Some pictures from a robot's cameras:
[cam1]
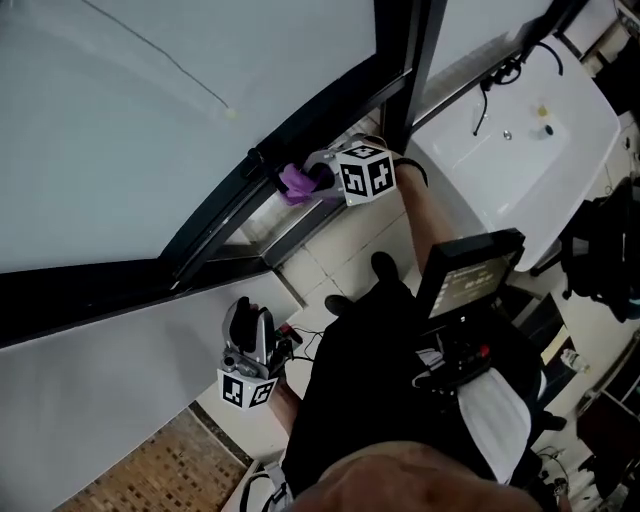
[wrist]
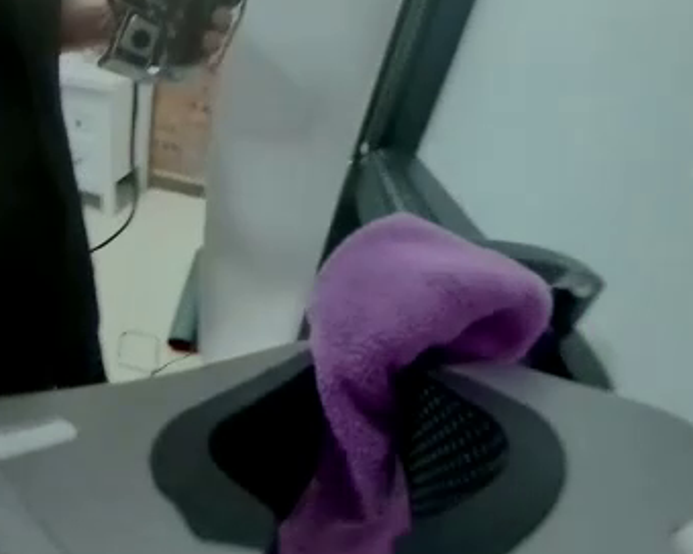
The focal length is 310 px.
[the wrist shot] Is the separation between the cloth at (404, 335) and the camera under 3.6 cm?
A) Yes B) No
B
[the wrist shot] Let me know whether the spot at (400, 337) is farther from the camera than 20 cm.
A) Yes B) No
B
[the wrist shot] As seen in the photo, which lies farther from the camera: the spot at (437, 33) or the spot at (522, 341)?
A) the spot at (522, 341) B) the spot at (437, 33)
B
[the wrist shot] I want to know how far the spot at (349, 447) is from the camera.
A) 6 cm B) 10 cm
B
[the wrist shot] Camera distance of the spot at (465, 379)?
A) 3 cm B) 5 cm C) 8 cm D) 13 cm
C
